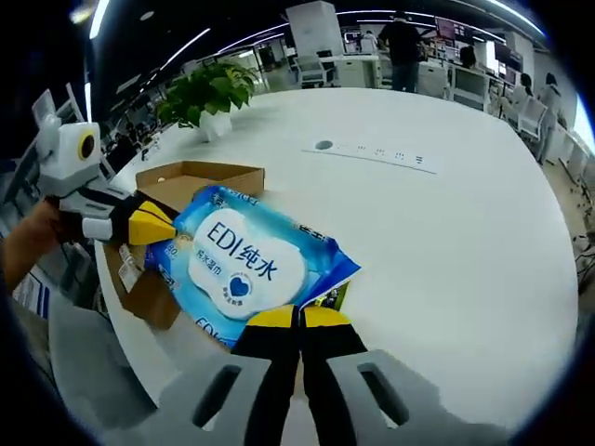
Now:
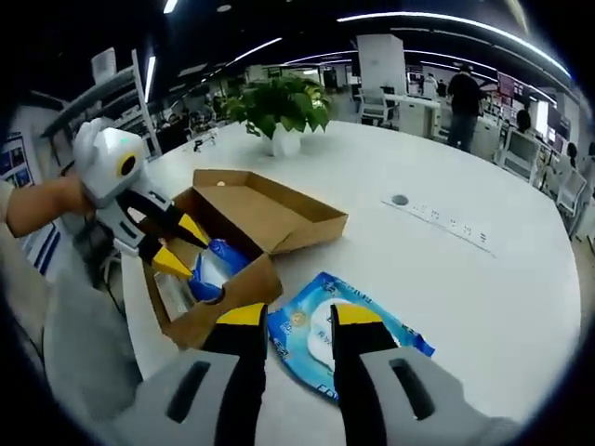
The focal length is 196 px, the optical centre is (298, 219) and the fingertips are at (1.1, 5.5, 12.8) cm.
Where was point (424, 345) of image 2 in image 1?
[340, 255]
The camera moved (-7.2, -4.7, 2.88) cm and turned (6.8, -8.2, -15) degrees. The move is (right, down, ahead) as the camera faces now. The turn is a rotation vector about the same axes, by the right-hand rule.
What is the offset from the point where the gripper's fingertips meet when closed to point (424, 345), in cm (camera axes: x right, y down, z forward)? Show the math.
Same point in image 1: (340, 255)
Lens distortion: too large to triangulate
Estimated depth ~ 14.3 cm
Right of the camera ~ 13.3 cm
Down from the camera ~ 13.3 cm
Offset = (right, down, depth) - fingertips = (13.3, 13.3, 14.3) - (1.1, 5.5, 12.8) = (12.2, 7.8, 1.5) cm
Would the fingertips close on that exact spot? no
